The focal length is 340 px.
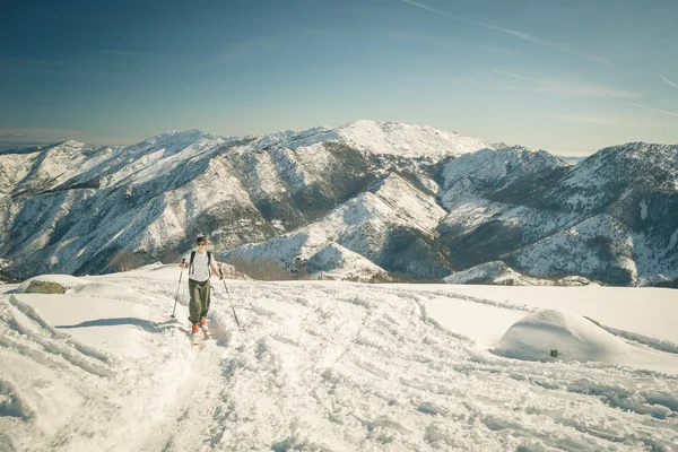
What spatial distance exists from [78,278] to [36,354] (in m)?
11.5

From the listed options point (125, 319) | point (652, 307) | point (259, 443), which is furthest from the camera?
point (652, 307)

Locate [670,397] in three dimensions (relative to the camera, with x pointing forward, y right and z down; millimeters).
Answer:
(5992, 5844, 3016)

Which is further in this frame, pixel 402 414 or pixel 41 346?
pixel 41 346

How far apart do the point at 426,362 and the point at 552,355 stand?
309cm

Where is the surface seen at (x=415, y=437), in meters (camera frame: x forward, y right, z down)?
(5.41, 1.21, 3.37)

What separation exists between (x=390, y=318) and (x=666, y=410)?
7.21 metres

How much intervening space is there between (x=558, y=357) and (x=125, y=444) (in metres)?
9.19

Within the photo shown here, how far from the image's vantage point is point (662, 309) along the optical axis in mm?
13312

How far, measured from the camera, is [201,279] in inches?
402

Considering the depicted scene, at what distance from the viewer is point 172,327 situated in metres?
9.98

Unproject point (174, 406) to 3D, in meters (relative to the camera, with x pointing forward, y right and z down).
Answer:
(6.45, -3.12, 3.42)

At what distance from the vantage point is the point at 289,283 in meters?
18.3

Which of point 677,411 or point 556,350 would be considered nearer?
point 677,411

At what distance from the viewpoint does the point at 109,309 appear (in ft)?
34.9

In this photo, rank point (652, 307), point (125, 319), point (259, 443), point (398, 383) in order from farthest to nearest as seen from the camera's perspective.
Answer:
point (652, 307) → point (125, 319) → point (398, 383) → point (259, 443)

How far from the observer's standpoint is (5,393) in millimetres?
5367

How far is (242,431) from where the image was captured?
18.4 feet

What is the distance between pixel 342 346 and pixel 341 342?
0.80ft

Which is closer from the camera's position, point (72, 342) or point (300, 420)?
point (300, 420)

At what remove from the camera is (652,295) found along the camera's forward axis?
15609 millimetres

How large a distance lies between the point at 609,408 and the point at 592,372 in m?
1.54

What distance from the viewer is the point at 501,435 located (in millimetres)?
5371
